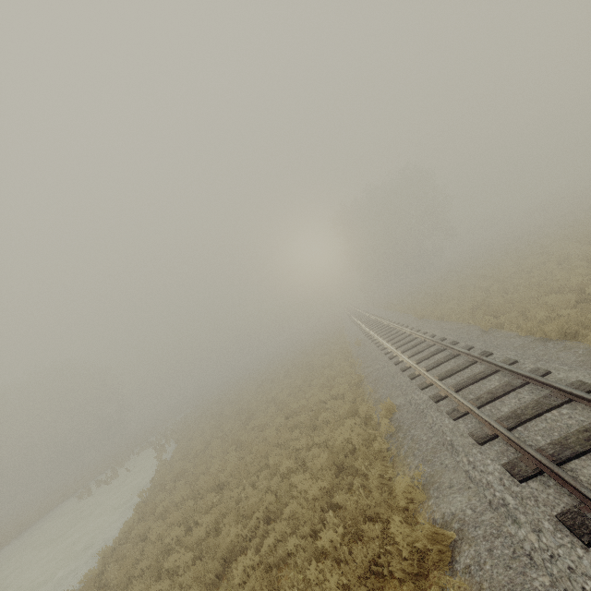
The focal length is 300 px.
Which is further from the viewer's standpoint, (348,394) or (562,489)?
(348,394)

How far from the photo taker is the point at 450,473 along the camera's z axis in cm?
586

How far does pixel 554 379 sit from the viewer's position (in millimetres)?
6652

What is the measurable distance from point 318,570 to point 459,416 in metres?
4.46

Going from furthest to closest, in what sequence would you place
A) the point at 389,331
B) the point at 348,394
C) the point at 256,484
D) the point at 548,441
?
1. the point at 389,331
2. the point at 348,394
3. the point at 256,484
4. the point at 548,441

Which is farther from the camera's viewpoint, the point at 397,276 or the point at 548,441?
the point at 397,276

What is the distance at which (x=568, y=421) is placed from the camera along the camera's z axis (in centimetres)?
535

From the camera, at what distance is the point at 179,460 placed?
18719 mm

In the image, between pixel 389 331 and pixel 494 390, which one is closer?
pixel 494 390

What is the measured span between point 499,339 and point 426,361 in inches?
103

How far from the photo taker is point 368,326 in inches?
1092

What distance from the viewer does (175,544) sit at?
9734 millimetres

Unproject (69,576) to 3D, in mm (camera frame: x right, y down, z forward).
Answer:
(-9593, 11947, 12555)

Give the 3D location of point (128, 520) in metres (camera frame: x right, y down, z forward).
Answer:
(-7.65, 10.31, 13.55)

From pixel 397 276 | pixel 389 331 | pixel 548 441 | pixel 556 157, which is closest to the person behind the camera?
pixel 548 441

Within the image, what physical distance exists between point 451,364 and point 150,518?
43.6 feet

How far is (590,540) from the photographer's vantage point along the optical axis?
3.47 metres

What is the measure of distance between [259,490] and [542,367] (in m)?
9.28
